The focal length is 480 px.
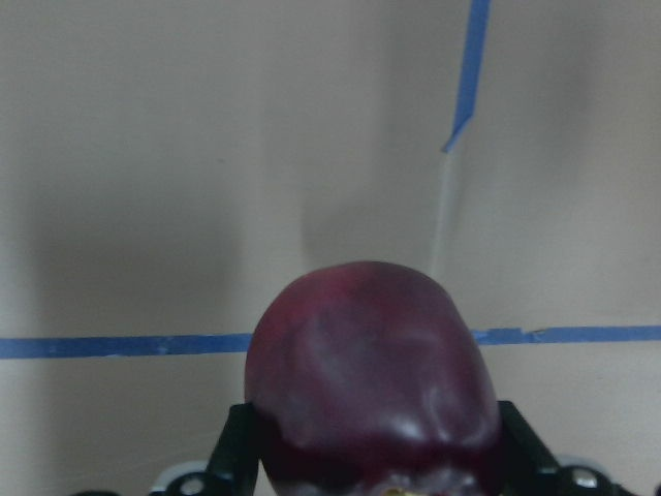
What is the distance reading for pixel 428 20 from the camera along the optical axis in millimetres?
219

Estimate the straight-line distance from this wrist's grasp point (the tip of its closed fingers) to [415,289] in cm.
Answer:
4.8

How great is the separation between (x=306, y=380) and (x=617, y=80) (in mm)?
224

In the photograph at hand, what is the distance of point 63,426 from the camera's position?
229 mm

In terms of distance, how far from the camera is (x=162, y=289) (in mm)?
224

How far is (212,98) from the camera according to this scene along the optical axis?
0.21 meters

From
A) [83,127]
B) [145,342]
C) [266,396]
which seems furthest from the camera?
[145,342]

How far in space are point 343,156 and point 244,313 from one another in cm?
9.0

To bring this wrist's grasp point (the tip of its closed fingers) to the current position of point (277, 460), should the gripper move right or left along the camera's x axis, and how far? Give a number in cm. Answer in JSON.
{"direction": "left", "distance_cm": 2.9}

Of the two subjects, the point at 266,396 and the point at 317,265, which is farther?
the point at 317,265

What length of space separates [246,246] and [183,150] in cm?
5.1

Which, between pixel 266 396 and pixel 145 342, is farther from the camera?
pixel 145 342

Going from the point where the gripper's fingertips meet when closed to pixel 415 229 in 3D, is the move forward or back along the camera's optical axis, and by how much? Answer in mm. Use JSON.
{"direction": "forward", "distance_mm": 82}

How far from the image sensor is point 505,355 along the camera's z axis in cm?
27.1

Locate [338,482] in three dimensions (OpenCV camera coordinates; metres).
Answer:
(0.001, 0.064, 0.133)

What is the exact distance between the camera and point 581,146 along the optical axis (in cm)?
25.0

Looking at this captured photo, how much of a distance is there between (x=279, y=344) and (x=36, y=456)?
0.526 feet

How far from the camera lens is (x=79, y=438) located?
0.762ft

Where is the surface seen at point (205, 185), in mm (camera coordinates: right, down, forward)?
(-58, -29, 216)

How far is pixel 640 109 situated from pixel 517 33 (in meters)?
0.08

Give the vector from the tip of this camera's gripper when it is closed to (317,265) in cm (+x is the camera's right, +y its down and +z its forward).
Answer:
(-2.0, -5.0, 7.6)

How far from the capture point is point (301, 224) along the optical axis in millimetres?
230

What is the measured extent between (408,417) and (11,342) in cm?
18.5

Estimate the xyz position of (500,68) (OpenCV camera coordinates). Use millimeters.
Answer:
(81, -88, 232)

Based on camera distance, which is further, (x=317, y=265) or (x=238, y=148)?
(x=317, y=265)

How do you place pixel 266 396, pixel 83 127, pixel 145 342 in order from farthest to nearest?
pixel 145 342, pixel 83 127, pixel 266 396

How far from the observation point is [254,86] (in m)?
0.21
